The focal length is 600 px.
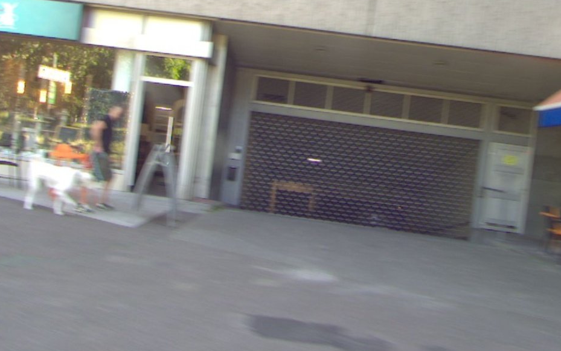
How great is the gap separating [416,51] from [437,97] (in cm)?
267

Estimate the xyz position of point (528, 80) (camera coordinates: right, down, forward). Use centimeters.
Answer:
(524, -193, 1246)

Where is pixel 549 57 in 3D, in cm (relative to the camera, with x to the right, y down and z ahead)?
(494, -209, 1086)

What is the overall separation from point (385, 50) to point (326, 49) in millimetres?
1226

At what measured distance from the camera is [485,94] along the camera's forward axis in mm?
13929

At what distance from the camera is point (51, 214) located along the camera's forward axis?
8.95 meters

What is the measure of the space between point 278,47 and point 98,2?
373 centimetres

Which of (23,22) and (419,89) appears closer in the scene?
(23,22)

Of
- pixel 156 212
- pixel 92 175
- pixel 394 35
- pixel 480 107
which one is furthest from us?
pixel 480 107

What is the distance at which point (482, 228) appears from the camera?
14.0 m

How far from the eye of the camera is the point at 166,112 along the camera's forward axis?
58.8 ft

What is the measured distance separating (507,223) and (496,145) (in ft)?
5.83

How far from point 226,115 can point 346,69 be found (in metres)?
2.96

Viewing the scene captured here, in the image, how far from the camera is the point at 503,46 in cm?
1092

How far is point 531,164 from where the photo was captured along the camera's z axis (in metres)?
13.9

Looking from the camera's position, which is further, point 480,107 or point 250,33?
point 480,107

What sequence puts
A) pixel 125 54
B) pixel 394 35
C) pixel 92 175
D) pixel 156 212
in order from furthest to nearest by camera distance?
pixel 125 54
pixel 394 35
pixel 156 212
pixel 92 175

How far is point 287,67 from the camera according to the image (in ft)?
46.1

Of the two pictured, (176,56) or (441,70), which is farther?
(441,70)

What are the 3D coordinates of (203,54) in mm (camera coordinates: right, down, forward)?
(-1494, -2250, 11484)

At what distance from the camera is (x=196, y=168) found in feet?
41.3

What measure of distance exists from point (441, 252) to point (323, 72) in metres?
5.97

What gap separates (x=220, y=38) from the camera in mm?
12511
